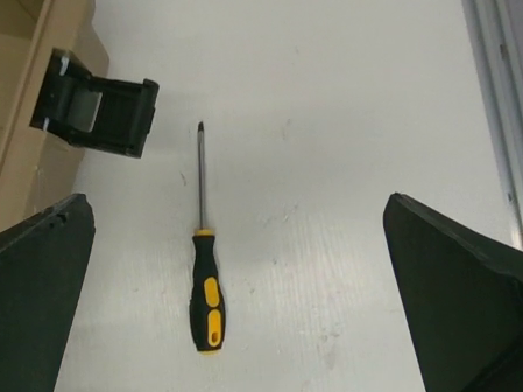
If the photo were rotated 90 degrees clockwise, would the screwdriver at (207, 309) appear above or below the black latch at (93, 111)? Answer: below
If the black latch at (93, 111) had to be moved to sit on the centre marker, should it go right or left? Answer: right
